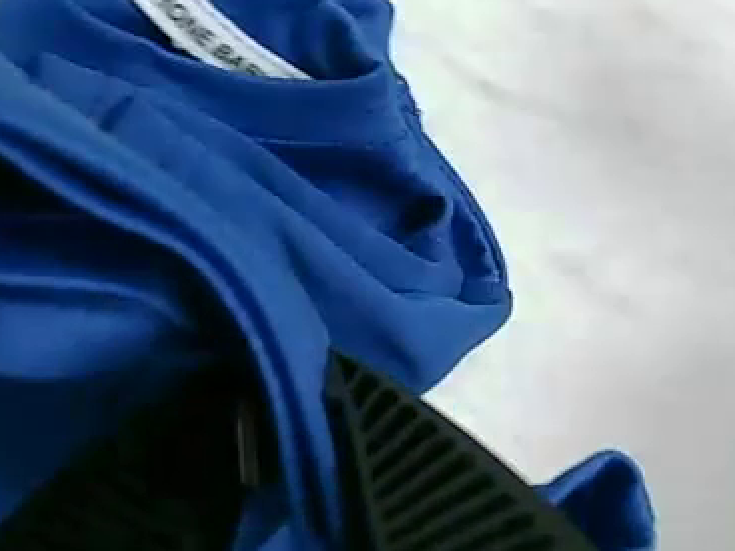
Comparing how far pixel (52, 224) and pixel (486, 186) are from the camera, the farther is pixel (486, 186).
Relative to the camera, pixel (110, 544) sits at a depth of 0.092 m.
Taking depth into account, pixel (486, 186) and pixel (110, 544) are 0.134 m apart.
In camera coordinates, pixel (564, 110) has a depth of 0.202 m.
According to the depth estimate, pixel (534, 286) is 0.211 m from the camera.
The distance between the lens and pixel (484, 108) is 0.201 m.
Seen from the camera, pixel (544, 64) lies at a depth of 0.199 m.
